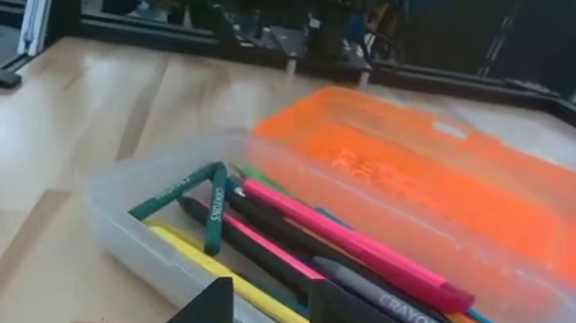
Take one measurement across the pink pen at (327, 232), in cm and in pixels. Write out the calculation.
Physical size: about 13.4 cm
Edge pixels: (243, 187), (468, 308)
Size in pixels = sqrt((468 - 243)^2 + (308 - 187)^2) = 255 px
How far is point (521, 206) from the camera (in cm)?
32.8
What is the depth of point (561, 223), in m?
0.316
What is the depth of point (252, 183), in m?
0.252
